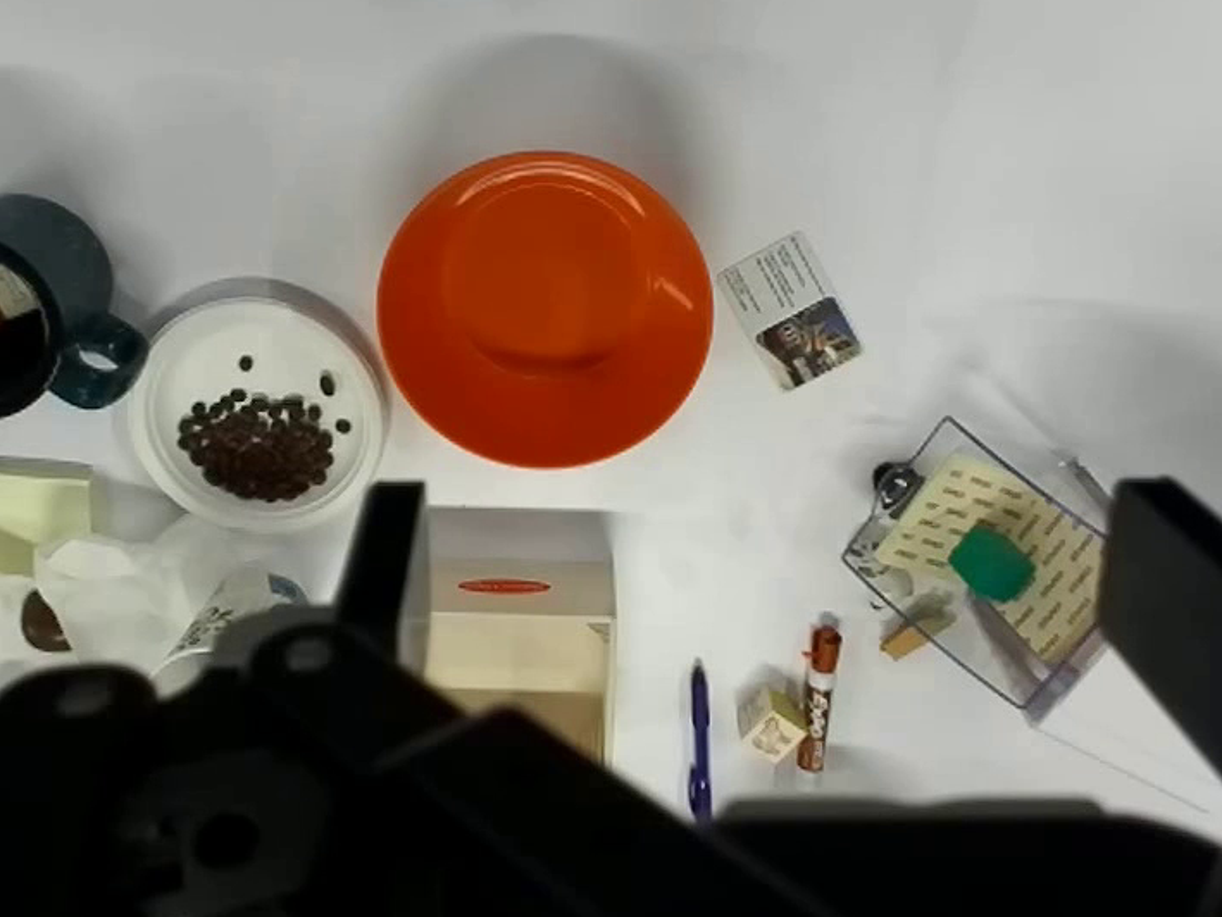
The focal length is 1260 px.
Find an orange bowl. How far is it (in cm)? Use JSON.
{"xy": [547, 309], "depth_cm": 70.3}
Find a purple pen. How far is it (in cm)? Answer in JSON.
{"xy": [700, 743], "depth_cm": 81.7}
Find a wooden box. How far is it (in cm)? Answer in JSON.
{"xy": [521, 588], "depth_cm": 74.2}
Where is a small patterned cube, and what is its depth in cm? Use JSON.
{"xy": [773, 719], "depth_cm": 79.2}
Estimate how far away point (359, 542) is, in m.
0.14
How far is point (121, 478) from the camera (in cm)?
77.0
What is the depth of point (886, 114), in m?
0.65
